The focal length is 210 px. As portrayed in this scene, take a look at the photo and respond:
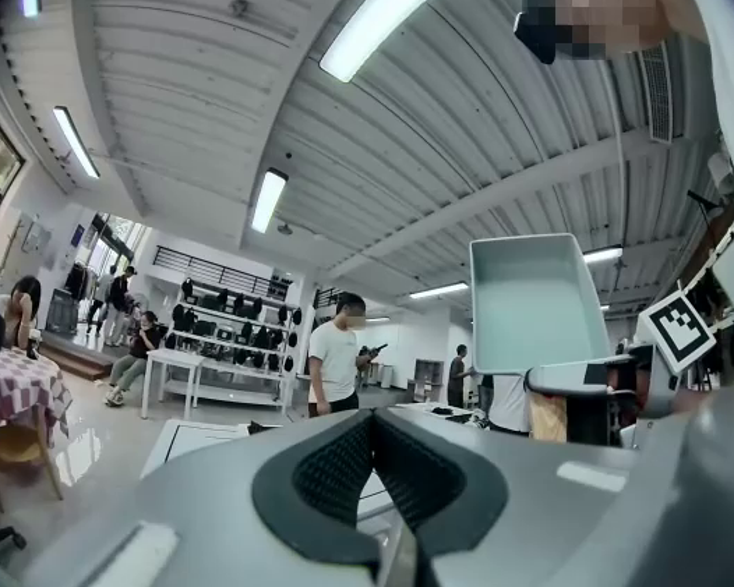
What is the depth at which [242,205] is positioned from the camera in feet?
8.91

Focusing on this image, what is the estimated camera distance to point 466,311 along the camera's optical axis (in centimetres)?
583.2

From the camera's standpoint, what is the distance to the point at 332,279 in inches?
185.77

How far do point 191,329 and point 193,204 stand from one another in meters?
1.94

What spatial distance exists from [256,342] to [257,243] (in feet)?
6.26

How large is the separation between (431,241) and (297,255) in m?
2.63

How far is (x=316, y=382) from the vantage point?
1491 mm

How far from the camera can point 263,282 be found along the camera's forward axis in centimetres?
861.2

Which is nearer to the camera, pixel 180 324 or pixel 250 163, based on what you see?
pixel 250 163

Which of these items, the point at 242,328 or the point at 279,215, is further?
the point at 242,328

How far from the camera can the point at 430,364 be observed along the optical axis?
17.923ft

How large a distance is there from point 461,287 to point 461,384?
1743 mm

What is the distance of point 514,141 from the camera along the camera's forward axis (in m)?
1.35

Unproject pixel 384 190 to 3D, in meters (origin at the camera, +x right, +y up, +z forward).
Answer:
(0.187, 1.152, 2.219)

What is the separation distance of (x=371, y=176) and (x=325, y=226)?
4.114ft

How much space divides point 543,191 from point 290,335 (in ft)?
13.45

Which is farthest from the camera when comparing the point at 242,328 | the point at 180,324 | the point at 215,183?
the point at 242,328

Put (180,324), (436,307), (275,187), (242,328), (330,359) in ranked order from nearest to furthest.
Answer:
(330,359) → (275,187) → (180,324) → (242,328) → (436,307)

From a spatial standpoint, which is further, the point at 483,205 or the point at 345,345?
the point at 483,205

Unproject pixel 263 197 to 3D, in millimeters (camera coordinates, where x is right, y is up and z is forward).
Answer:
(-1066, 997, 1964)

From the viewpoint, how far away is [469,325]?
5.83 m

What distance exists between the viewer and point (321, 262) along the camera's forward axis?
440.8 cm

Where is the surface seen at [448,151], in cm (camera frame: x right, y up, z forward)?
(71.9, 129.5, 163.4)
